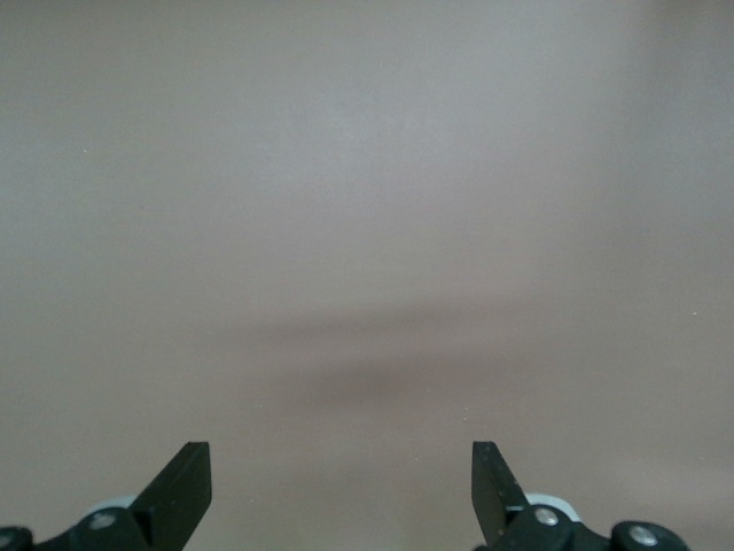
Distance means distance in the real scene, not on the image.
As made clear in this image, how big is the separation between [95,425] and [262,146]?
46.2cm

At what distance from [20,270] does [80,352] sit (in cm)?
13.6

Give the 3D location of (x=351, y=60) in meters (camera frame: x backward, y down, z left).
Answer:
(-0.556, -0.277, 0.024)

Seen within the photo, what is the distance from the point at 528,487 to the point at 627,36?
62.4 cm

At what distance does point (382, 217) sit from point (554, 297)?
0.850 ft

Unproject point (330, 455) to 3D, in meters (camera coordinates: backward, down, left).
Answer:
(-0.640, 0.252, 0.057)

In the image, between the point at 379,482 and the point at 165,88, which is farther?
the point at 379,482

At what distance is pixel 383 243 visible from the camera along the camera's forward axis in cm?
59.3

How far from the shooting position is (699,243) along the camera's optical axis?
59.4 cm

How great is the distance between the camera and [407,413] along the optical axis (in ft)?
2.068

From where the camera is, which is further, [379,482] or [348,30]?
[379,482]

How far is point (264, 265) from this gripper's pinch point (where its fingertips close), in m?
0.459

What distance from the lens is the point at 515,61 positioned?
21.92 inches

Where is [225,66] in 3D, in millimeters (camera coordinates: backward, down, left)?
(-556, -270, 183)

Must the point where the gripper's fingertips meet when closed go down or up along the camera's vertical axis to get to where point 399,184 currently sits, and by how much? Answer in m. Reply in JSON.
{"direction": "up", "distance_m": 0.188}

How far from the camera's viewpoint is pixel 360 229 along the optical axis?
58.9cm

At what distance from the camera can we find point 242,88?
561 mm

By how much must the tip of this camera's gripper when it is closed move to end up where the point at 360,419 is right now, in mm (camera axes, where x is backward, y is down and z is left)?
(-468, 135, 4)

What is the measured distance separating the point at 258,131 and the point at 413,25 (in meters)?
0.234

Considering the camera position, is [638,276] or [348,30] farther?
[638,276]

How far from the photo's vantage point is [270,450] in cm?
63.8

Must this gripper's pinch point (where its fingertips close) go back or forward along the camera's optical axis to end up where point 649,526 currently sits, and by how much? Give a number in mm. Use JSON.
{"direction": "back", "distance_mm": 66}

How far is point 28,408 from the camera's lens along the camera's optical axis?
2.059 ft

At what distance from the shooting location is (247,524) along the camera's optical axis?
65.7 cm

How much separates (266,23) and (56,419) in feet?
2.017
